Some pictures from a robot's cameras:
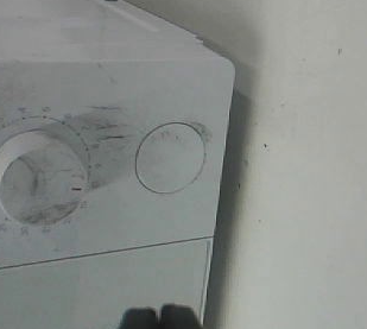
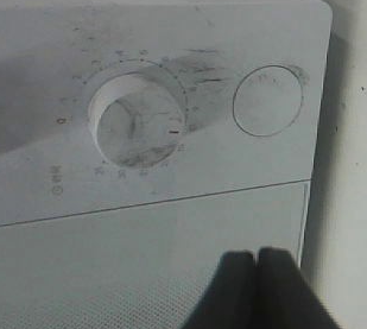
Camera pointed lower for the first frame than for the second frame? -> no
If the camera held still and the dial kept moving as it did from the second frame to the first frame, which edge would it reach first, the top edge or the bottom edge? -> the bottom edge
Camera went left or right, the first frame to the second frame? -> left
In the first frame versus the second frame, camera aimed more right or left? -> right
